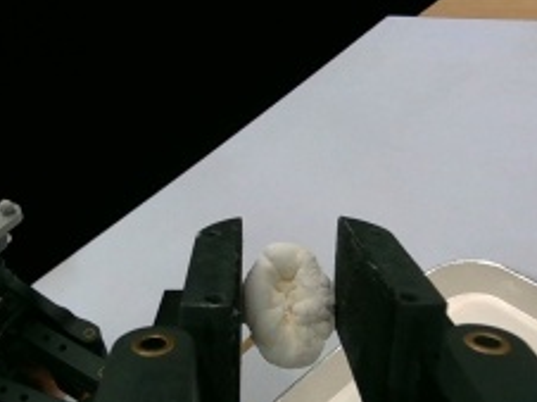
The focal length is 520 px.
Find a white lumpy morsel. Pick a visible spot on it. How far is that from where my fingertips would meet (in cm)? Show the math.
Where the fingertips would meet: at (287, 258), depth ≈ 11.2 cm
White lumpy morsel: at (288, 300), depth ≈ 8.7 cm
Ahead = object depth − fingertip depth = 8.7 − 11.2 = -2.5 cm
Right of the fingertips ≈ -0.2 cm
Down from the fingertips ≈ 0.6 cm
Distance = √(ahead² + right² + down²) = √((-2.5)² + (-0.2)² + 0.6²) = 2.6 cm
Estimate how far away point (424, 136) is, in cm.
38.6
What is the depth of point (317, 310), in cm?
8.6
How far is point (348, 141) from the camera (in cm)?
43.5
